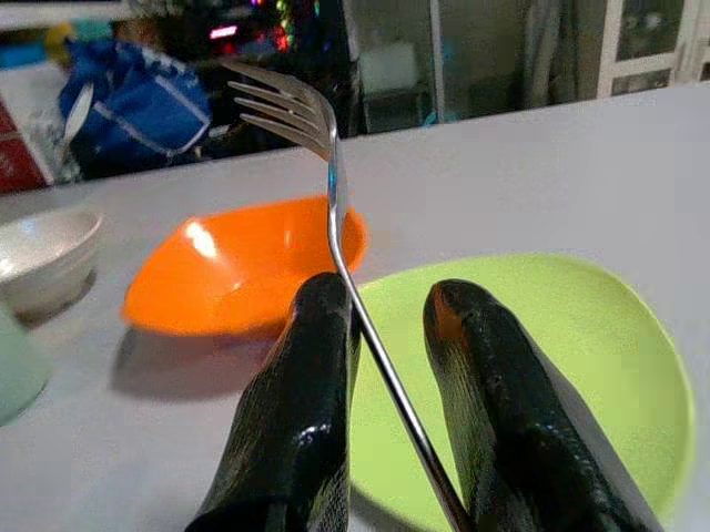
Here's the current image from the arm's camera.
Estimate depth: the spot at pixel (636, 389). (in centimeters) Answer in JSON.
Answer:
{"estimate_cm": 22.7}
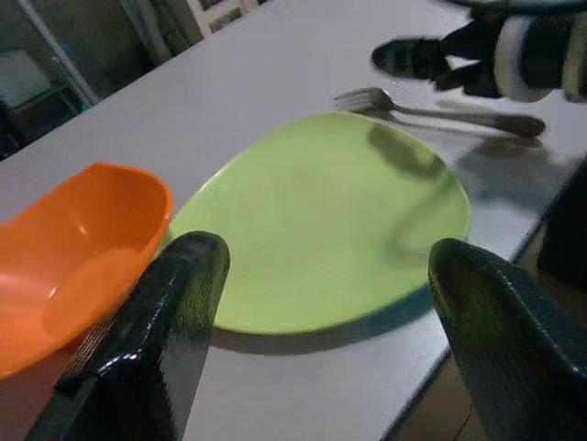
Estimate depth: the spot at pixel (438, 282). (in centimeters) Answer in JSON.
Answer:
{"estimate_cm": 9.6}
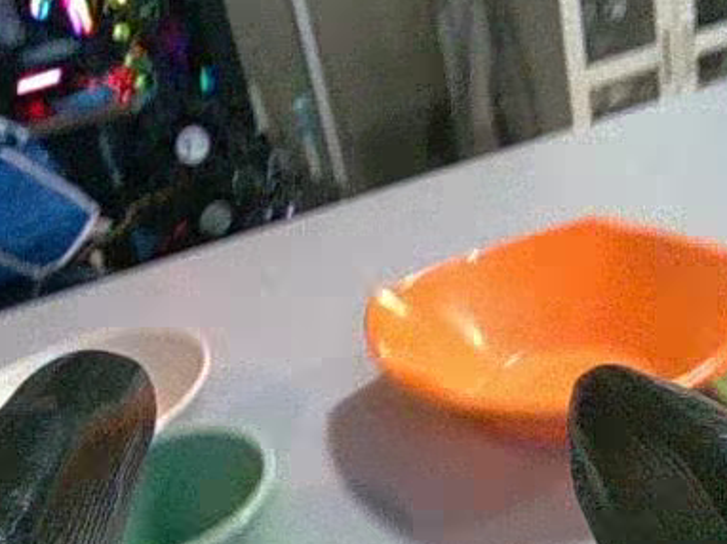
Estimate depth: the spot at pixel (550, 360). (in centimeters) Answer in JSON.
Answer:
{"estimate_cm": 44.5}
